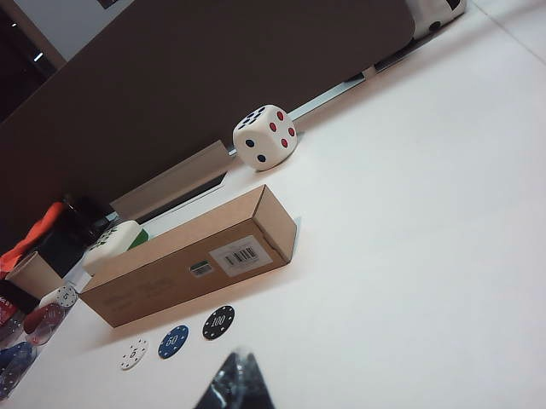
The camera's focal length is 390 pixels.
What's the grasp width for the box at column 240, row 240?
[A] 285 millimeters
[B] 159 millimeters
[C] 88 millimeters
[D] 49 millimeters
[C] 88 millimeters
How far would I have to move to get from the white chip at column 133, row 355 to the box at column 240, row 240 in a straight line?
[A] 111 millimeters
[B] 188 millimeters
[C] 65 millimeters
[B] 188 millimeters
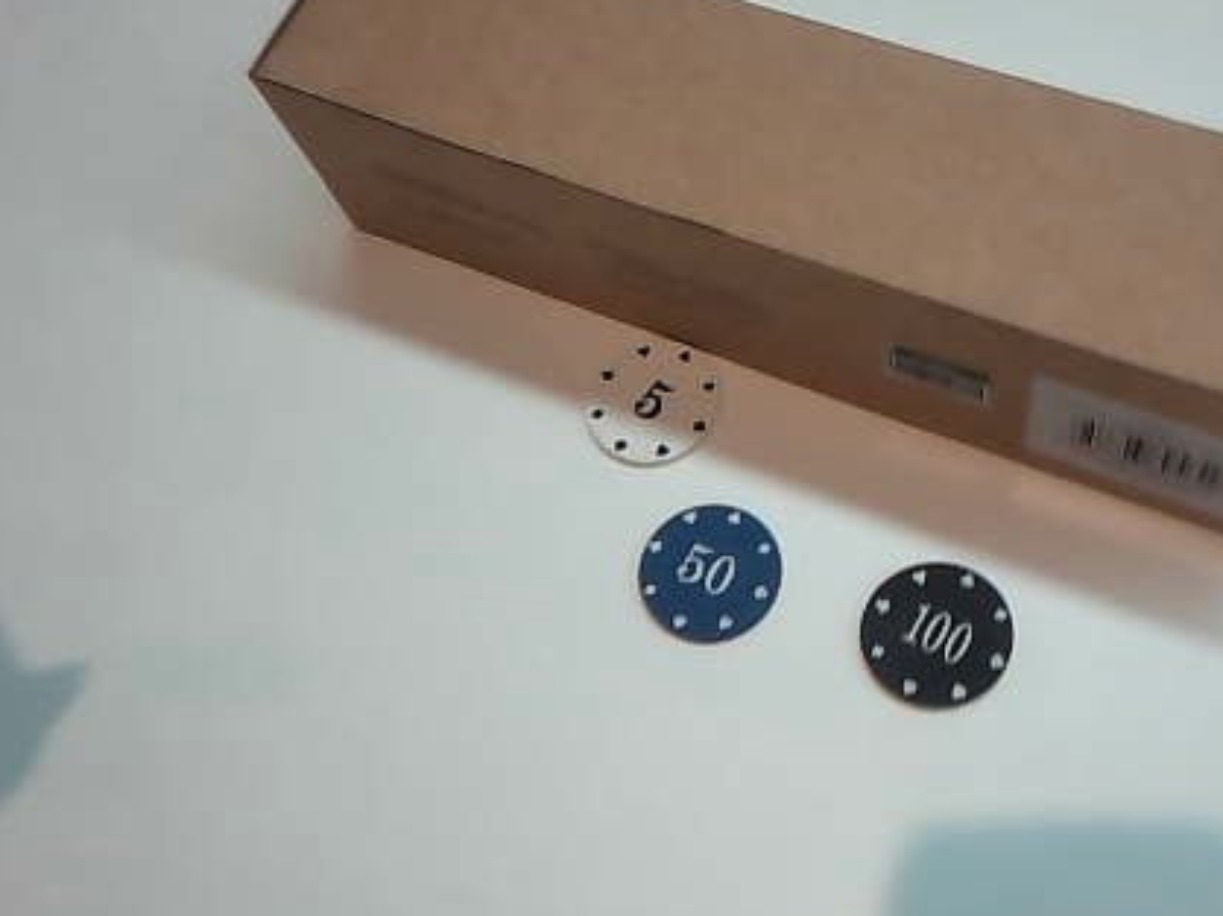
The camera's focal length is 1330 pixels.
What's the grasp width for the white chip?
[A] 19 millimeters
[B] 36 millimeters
[B] 36 millimeters
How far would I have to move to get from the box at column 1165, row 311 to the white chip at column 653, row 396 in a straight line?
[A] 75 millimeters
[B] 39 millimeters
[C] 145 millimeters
[C] 145 millimeters
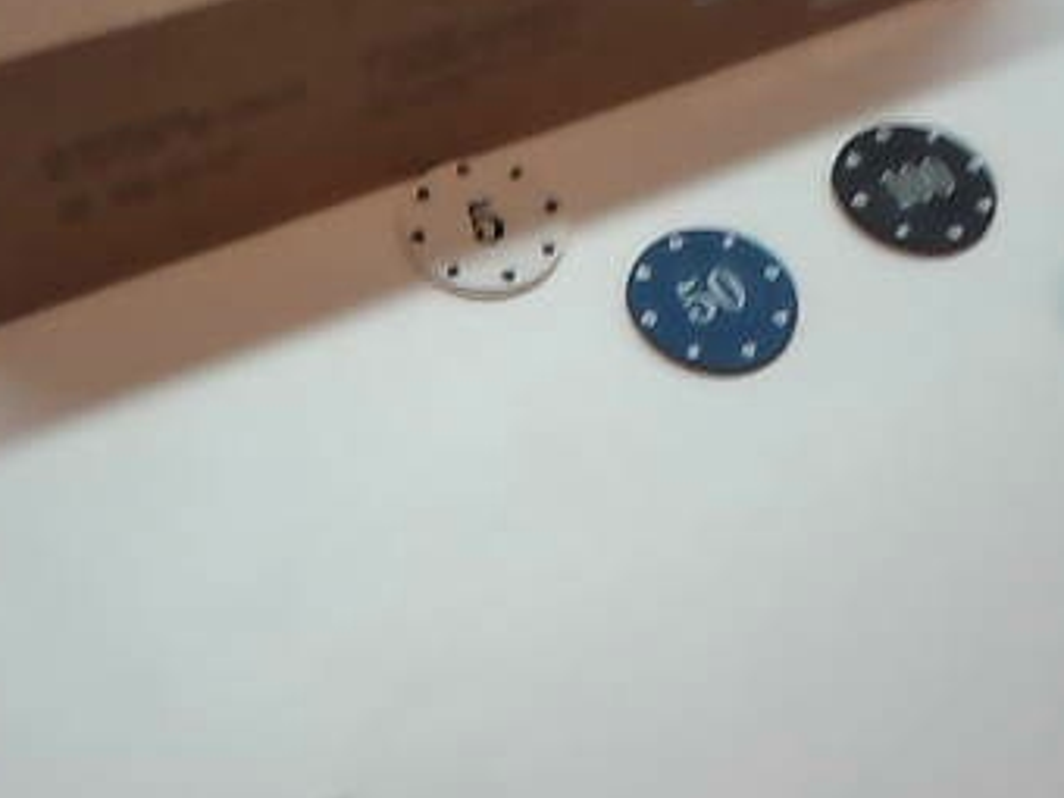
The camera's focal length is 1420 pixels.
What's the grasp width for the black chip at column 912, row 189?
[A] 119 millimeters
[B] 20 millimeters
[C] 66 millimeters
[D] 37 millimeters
[D] 37 millimeters
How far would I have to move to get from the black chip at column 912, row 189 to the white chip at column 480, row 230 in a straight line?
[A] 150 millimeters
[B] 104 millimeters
[B] 104 millimeters
